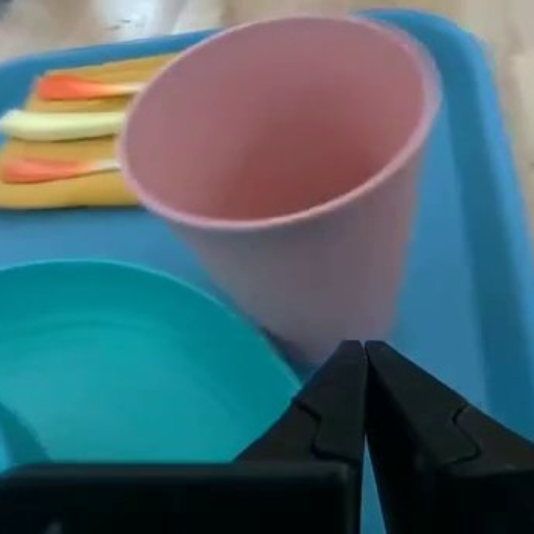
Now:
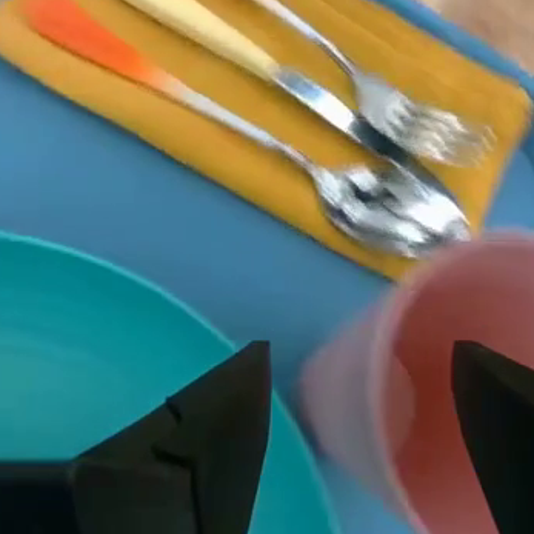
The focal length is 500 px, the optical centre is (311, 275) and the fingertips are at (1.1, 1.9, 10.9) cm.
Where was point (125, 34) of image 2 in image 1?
[59, 156]
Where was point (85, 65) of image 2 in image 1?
[42, 184]
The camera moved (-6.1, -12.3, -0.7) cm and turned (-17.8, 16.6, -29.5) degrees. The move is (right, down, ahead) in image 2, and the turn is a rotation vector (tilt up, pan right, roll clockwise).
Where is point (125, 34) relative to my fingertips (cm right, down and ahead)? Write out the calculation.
In image 1: (59, 156)
Lens distortion: small
Corrected for the turn = (59, 156) rotated by (17.8, -16.6, 29.5) degrees = (-43, -289)
Disparity in y = -289 - 34 = -323 px
Pixels from centre = -289 - 275 = -564 px
Depth = (focal length * move down - pixels from centre * move ahead) / disparity = (500 * (-12.3) - (-564) * (-0.7)) / (-323) = (-6150 - 394.8) / (-323) = -6544.8 / (-323) = 20.3 cm
Right of the camera = (x - centre x) * depth / focal length = (125 - 311) * 20.3 / 500 = -7.6 cm
Down from the camera = (y - centre y) * depth / focal length = (34 - 275) * 20.3 / 500 = -9.8 cm
Offset = (right, down, depth) - fingertips = (-7.6, -9.8, 20.3) - (1.1, 1.9, 10.9) = (-8.7, -11.7, 9.4) cm
If I closed now, would that point be between the fingertips? no
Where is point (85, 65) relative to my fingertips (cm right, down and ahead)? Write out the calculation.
In image 1: (42, 184)
Lens distortion: small
Corrected for the turn = (42, 184) rotated by (17.8, -16.6, 29.5) degrees = (-85, -266)
Disparity in y = -266 - 65 = -331 px
Pixels from centre = -266 - 275 = -541 px
Depth = (focal length * move down - pixels from centre * move ahead) / disparity = (500 * (-12.3) - (-541) * (-0.7)) / (-331) = (-6150 - 378.7) / (-331) = -6528.7 / (-331) = 19.7 cm
Right of the camera: about -9.0 cm
Down from the camera: about -8.4 cm
Offset = (right, down, depth) - fingertips = (-9.0, -8.4, 19.7) - (1.1, 1.9, 10.9) = (-10.1, -10.3, 8.8) cm
If I closed now, would that point be between the fingertips? no
